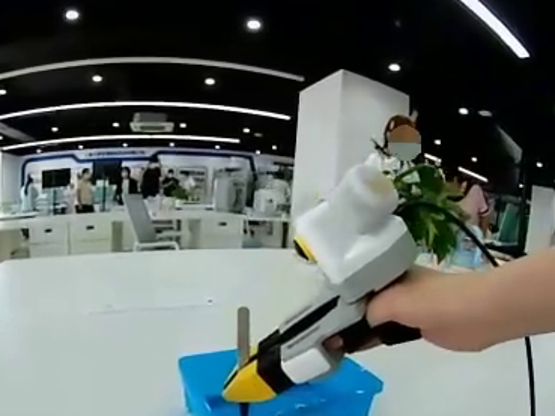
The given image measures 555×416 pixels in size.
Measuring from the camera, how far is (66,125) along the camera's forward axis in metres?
4.749

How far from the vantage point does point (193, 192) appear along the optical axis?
5034 millimetres

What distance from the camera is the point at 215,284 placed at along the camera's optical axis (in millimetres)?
723

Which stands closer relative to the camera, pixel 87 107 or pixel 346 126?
pixel 346 126

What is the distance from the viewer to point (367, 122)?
3.336 meters

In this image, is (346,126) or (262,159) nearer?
(346,126)

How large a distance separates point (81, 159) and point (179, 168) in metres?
1.876

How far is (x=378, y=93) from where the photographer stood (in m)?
3.373

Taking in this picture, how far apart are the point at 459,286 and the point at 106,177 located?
5.581 metres

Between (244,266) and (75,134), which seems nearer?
(244,266)

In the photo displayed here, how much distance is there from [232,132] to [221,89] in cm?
86.2

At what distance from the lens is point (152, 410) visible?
251 millimetres

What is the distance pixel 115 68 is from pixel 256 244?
298.2cm

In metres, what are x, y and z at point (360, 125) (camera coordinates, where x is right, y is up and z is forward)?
(0.882, 0.934, 3.310)

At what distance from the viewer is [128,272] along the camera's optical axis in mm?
775

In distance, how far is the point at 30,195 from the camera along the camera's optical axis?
4553 mm

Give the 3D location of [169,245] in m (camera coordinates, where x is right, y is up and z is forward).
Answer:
(-0.694, -0.222, 1.948)

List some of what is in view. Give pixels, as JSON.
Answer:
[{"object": "tweezers", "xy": [244, 334]}]
